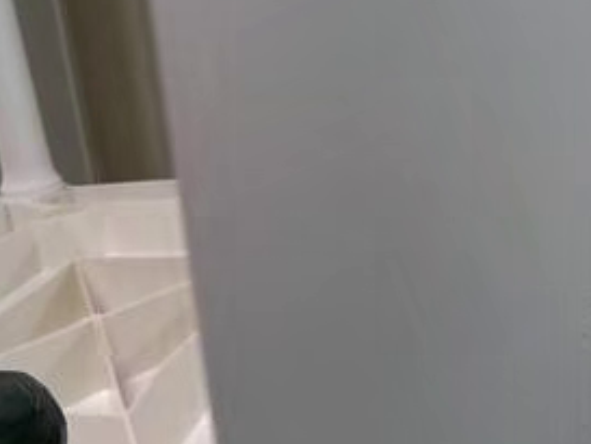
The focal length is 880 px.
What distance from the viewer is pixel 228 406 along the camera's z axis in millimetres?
77

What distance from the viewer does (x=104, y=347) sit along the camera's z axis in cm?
39.1

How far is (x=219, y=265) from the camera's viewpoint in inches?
2.88

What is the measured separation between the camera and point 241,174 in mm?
71

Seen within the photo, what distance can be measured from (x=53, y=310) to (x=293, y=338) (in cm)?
41.7

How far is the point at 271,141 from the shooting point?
69 mm

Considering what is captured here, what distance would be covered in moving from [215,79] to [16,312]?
0.400 meters

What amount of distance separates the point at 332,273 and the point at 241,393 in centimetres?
1.5

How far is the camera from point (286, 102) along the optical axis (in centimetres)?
6.7

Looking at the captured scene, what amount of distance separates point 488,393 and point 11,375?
0.051 meters

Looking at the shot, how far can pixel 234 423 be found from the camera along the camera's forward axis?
0.252 ft

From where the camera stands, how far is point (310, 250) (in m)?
0.069

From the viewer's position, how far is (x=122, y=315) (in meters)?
0.422

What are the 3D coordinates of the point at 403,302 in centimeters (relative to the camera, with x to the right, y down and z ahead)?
(0.8, 0.6, 6.8)

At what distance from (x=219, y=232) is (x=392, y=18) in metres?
0.022

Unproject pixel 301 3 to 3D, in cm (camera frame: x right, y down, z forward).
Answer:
(0.0, -1.6, 6.5)

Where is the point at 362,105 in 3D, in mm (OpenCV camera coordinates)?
(5, -8, 67)
